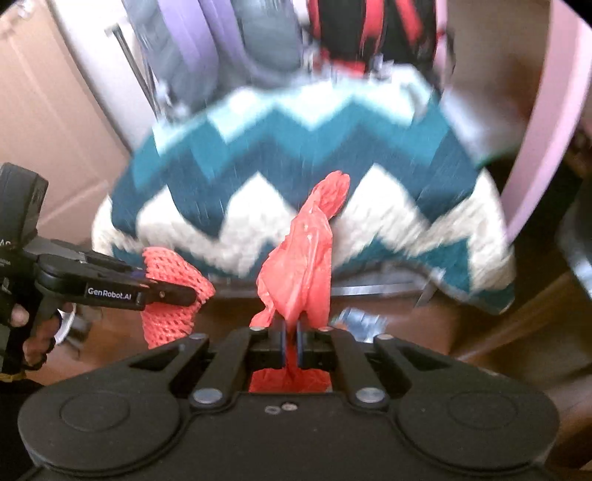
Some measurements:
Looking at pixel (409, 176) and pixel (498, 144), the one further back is pixel (498, 144).
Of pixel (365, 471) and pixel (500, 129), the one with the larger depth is pixel (500, 129).
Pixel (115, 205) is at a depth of 0.389 m.
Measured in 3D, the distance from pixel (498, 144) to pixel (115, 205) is 0.765 m.
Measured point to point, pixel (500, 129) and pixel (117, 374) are 0.745 m apart.
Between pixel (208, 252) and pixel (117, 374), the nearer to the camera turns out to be pixel (117, 374).
